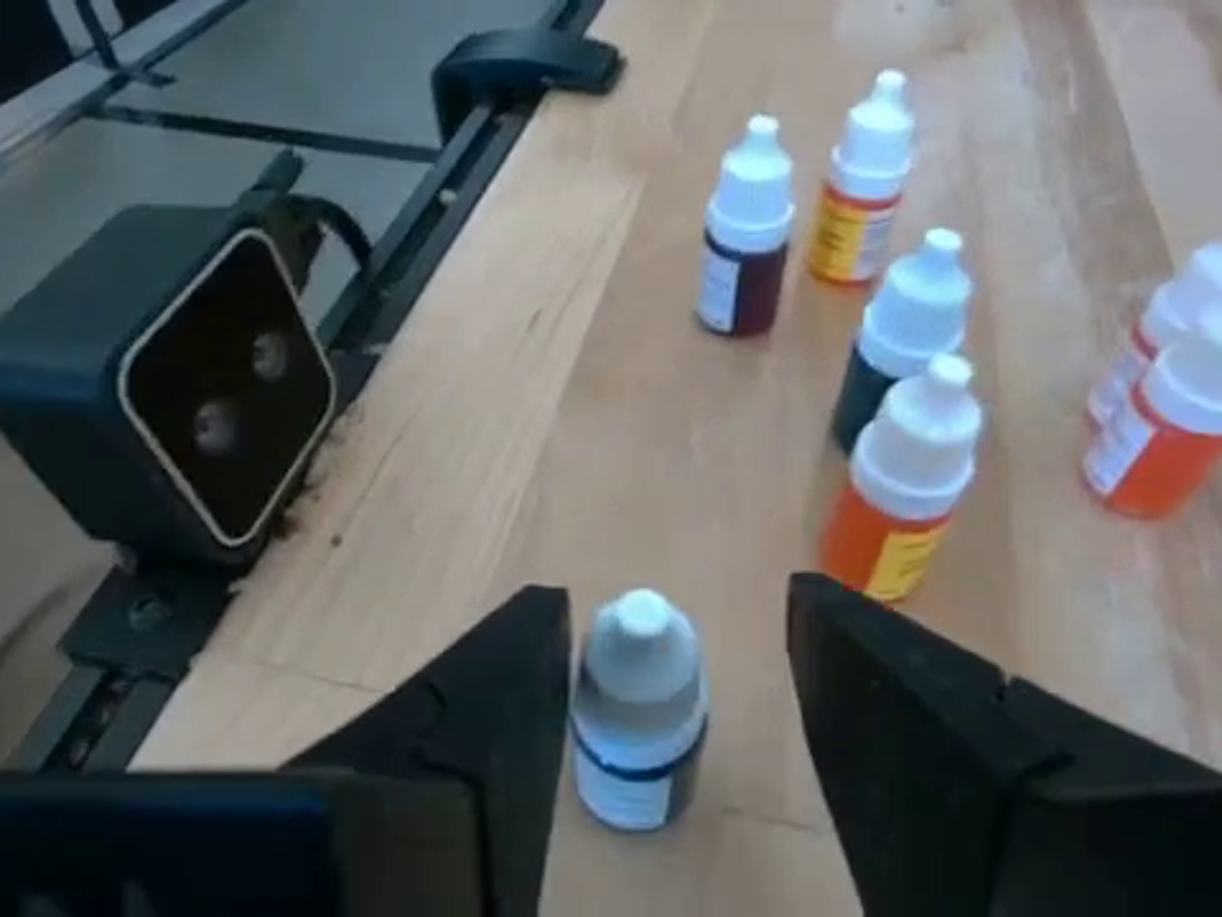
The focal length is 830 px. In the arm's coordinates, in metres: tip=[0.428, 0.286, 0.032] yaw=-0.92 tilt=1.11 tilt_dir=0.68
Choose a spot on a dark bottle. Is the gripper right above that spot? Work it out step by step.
Dark bottle: pixel (632, 709)
Going straight down, the gripper lands at: (677, 714)
Offset right in the picture ≈ -0.007 m
Offset up in the picture ≈ -0.016 m
Picture right, in the arm's axes = (cos(yaw), sin(yaw)) = (cos(-0.92), sin(-0.92)) = (0.606, -0.796)
Picture up, in the arm's axes = (-sin(yaw), cos(yaw)) = (0.796, 0.606)
Move = offset right × picture right + offset up × picture up = -0.007 × (0.606, -0.796) + (-0.016) × (0.796, 0.606) = (-0.017, -0.004) m
New position = tip + move = (0.428, 0.286) + (-0.017, -0.004) = (0.411, 0.282) m
Distance to move = √((-0.017)² + (-0.004)²) = 0.017 m
Lined up (within 0.02 m)? 0.017 < 0.02, so yes
